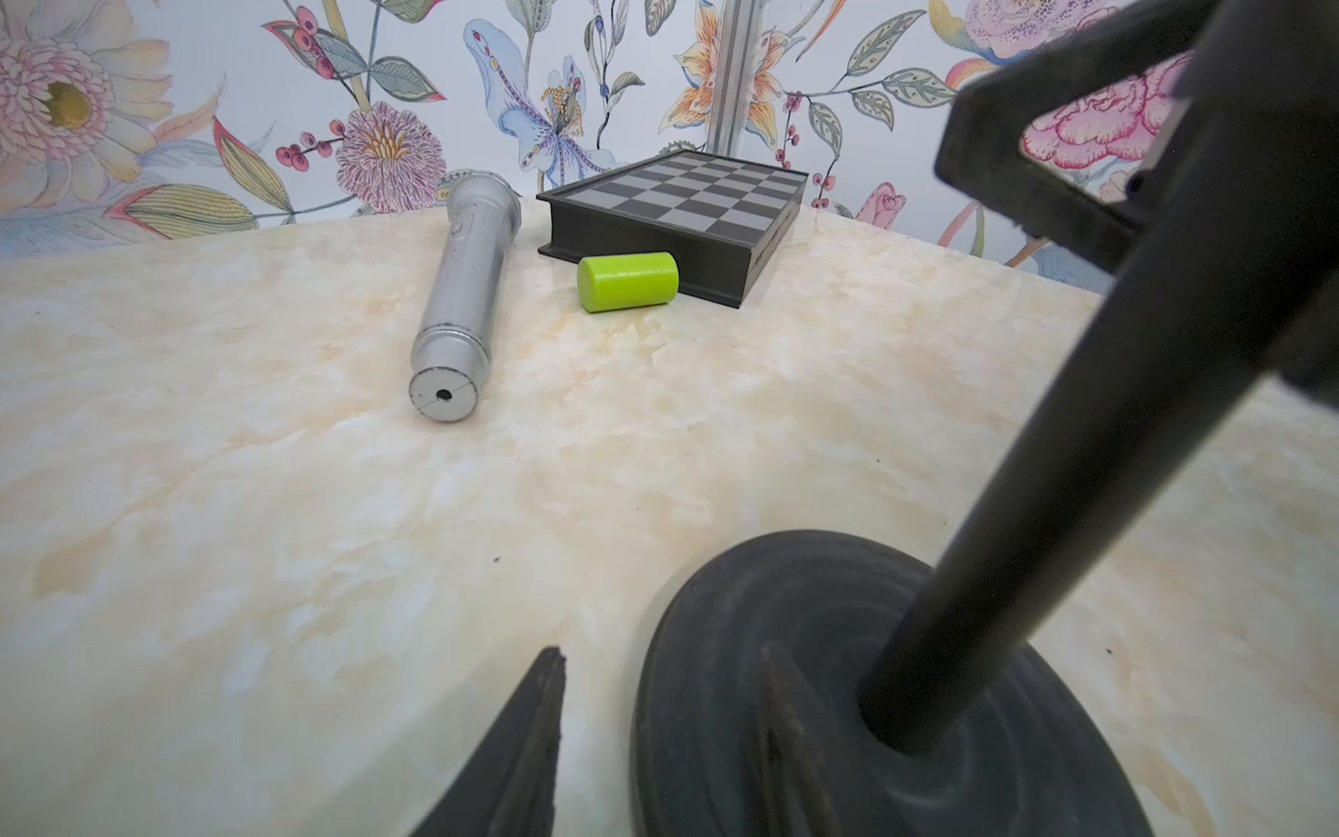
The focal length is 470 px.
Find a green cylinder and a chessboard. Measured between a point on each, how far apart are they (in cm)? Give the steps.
Green cylinder: pixel (634, 280), depth: about 27.9 cm
Chessboard: pixel (704, 207), depth: about 36.5 cm
Difference across the image: about 8.9 cm
Depth difference = 36.5 - 27.9 = 8.6 cm
Straight-line distance = sqrt(difference across the image^2 + depth difference^2) = sqrt(8.9^2 + 8.6^2) = 12.4 cm
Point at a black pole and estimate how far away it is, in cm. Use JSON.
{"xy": [1178, 364], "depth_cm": 5.2}
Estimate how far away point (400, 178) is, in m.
0.418
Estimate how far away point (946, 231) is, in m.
0.572
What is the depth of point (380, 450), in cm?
17.7
